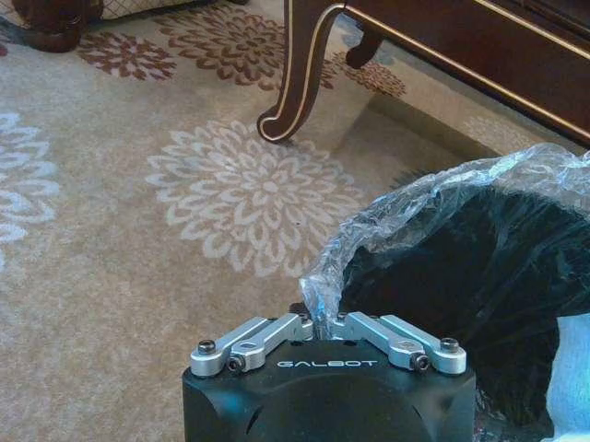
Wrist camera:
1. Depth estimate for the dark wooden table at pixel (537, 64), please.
560 millimeters
